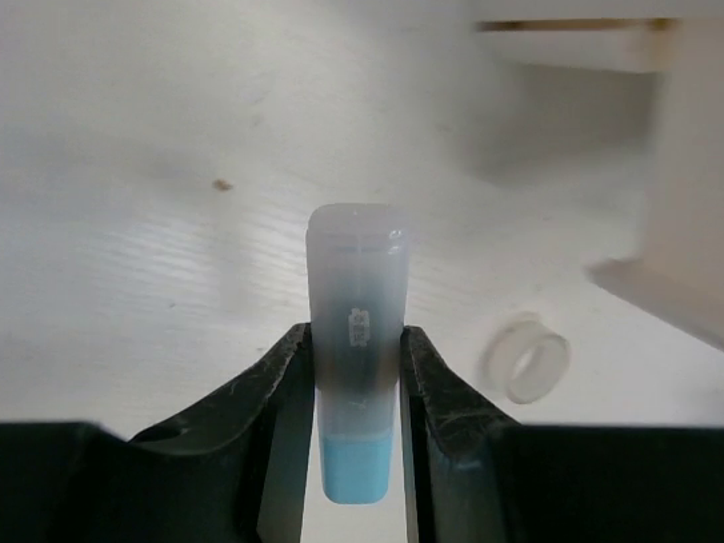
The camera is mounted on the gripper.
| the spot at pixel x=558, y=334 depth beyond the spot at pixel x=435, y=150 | 0.088 m |
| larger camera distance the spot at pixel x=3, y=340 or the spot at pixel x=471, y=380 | the spot at pixel x=471, y=380 |
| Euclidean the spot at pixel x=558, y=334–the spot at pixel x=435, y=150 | 0.167 m |
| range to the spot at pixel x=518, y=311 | 0.328 m |
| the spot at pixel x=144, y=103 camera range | 0.199 m |
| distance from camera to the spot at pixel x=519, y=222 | 0.304 m |
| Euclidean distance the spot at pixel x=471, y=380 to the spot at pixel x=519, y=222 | 0.104 m |
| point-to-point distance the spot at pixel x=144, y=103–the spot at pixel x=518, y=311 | 0.239 m |
